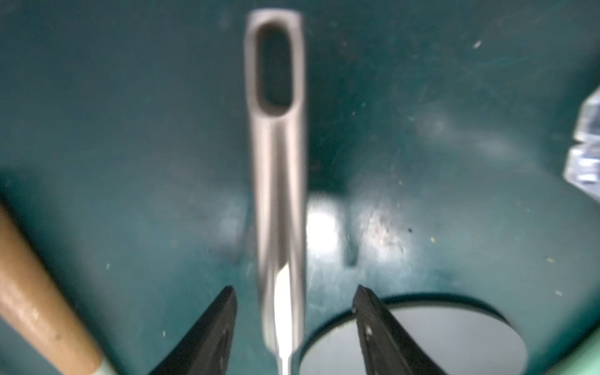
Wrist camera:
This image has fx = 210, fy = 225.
For the TCP to aim directly at the wooden handle at x=72, y=360, the required in-plane correction is 0.133 m left and 0.056 m down.
The wooden handle at x=72, y=360 sits 0.124 m from the camera.
